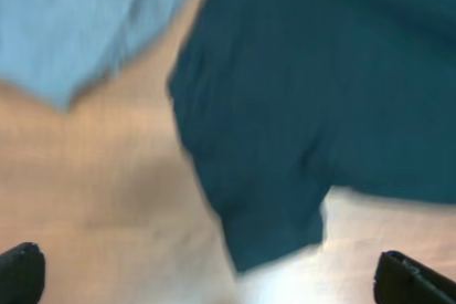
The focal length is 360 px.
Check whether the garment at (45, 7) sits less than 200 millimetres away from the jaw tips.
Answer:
no
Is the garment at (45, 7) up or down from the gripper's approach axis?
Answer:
up
